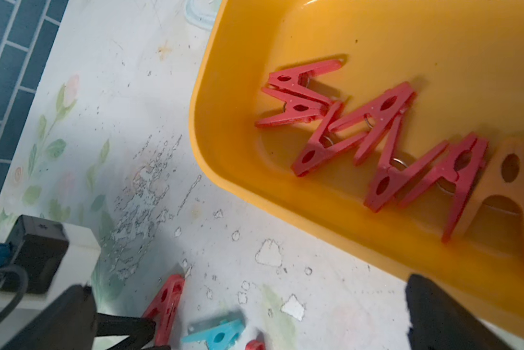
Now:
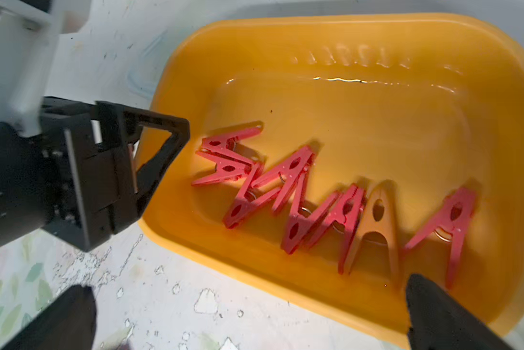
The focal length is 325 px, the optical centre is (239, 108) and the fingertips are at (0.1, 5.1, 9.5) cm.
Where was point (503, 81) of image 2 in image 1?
out of view
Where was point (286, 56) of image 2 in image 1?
out of view
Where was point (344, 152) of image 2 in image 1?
[462, 93]
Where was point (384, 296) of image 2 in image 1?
[510, 278]
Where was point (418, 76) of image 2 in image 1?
out of view
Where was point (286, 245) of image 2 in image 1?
[371, 201]
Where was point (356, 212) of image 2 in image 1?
[475, 168]
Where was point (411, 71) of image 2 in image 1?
out of view
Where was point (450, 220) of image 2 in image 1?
out of view
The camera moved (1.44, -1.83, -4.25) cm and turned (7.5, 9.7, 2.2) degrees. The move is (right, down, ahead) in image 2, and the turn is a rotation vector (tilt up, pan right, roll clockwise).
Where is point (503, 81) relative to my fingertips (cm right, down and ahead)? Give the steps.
Match in image 1: out of view, so can't triangulate
Estimated depth ≈ 18.7 cm
Right of the camera ≈ 15.2 cm
Down from the camera ≈ -1.4 cm
Offset = (right, down, depth) − fingertips = (15.2, -1.4, 18.7) − (0.1, 5.1, 9.5) = (15.1, -6.5, 9.2) cm
If I closed now, would that point be between the fingertips? no
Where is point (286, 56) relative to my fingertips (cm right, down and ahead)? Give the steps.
Match in image 1: out of view, so can't triangulate
Estimated depth ≈ 27.5 cm
Right of the camera ≈ 4.0 cm
Down from the camera ≈ -4.1 cm
Offset = (right, down, depth) − fingertips = (4.0, -4.1, 27.5) − (0.1, 5.1, 9.5) = (3.9, -9.2, 18.0) cm
If I closed now, would that point be between the fingertips? no
